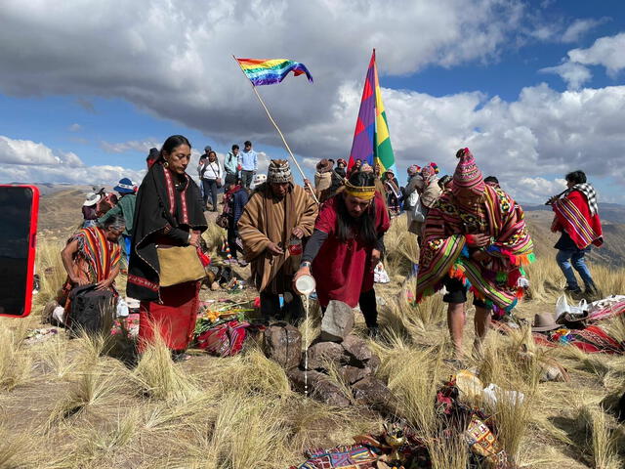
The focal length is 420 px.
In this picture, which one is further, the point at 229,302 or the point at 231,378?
the point at 229,302

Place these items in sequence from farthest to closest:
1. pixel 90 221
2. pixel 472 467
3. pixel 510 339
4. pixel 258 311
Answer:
1. pixel 90 221
2. pixel 258 311
3. pixel 510 339
4. pixel 472 467

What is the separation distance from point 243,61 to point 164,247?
4023 millimetres

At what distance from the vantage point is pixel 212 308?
5457 millimetres

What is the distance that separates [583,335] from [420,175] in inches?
129

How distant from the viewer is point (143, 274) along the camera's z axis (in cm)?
325

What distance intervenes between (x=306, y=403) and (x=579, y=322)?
11.6ft

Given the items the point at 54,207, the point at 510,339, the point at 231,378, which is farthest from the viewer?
the point at 54,207

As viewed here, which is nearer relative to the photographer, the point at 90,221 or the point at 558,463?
the point at 558,463

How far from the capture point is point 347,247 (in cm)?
380

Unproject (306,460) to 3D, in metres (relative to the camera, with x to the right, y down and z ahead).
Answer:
(-0.03, 1.23, 2.29)

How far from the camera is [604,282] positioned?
6.50m

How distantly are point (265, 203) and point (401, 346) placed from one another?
183 centimetres

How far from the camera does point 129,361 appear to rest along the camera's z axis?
365 centimetres

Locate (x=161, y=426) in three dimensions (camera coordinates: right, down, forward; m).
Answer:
(-0.93, 1.19, 2.61)

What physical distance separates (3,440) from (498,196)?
3496mm

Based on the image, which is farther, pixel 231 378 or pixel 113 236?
pixel 113 236

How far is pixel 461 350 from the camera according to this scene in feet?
11.7

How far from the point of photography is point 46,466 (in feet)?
6.91

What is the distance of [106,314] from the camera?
4.12m

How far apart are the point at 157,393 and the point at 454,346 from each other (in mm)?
2398

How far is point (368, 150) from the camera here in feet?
27.5

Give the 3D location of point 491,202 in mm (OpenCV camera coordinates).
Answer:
(1376, -244, 3234)
